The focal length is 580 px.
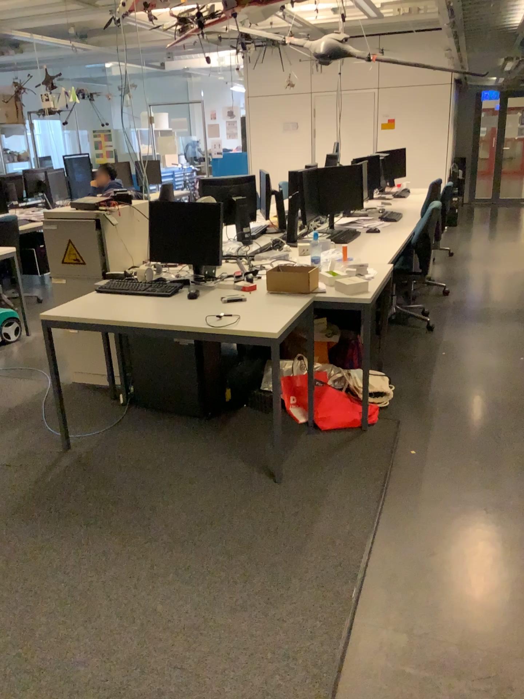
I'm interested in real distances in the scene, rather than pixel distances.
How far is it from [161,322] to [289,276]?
784 mm

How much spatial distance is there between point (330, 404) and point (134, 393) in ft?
3.86

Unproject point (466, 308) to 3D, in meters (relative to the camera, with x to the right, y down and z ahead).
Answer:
(1.76, -0.28, 4.98)

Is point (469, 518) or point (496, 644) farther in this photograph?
point (469, 518)

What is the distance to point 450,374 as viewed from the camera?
12.2 feet

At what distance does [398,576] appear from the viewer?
2.05 m

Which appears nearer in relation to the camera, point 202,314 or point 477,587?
point 477,587

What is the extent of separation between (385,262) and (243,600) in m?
2.30

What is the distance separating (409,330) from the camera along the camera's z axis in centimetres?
454

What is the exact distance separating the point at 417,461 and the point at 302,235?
79.7 inches

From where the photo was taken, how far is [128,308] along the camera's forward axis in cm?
279

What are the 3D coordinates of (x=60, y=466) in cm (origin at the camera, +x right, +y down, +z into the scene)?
(-97, 61, 282)

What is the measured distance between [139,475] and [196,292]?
950mm

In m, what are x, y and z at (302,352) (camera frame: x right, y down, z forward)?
(0.22, 0.05, 3.06)

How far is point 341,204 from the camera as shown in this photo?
468cm

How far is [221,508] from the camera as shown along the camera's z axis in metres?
2.47

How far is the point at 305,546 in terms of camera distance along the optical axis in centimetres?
221

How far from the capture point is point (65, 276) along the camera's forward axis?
3516 mm

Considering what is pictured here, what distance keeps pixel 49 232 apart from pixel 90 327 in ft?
3.47

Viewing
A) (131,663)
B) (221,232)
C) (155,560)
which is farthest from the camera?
(221,232)

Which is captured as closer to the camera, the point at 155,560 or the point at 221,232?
the point at 155,560

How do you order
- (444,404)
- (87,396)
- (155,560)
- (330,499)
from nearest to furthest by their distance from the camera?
1. (155,560)
2. (330,499)
3. (444,404)
4. (87,396)

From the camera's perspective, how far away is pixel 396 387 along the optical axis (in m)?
3.55
